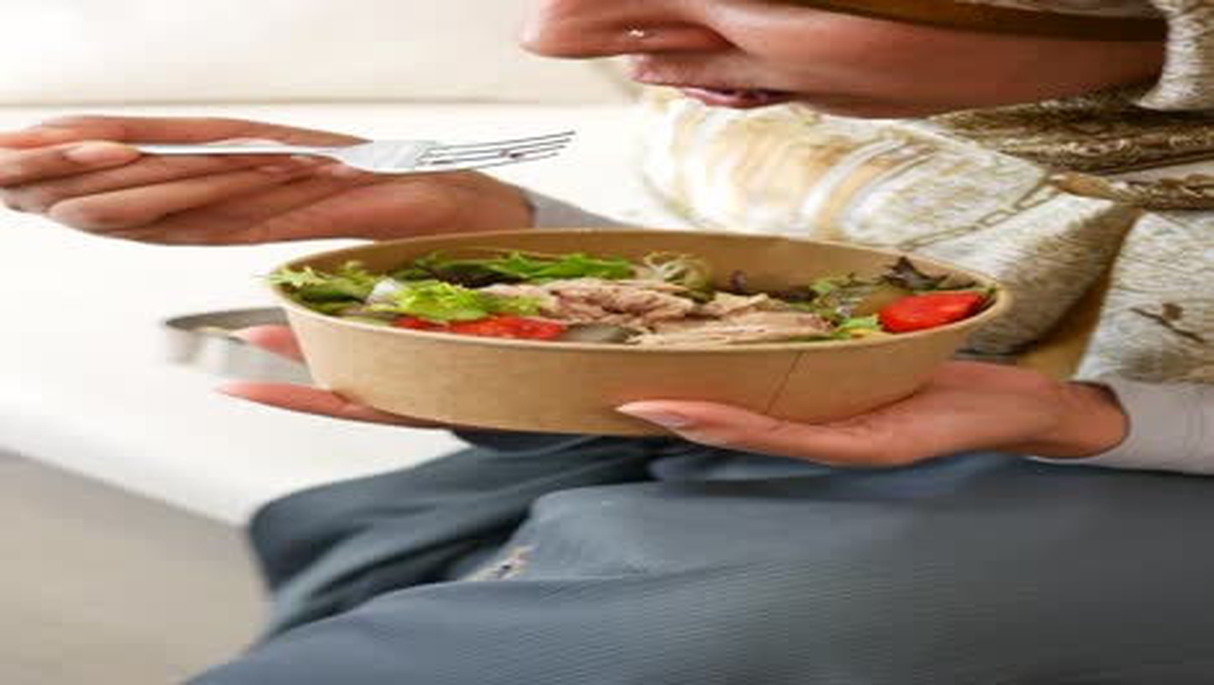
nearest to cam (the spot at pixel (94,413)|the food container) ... The food container
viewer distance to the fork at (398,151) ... 80.9 cm
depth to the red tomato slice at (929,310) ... 75.8 cm
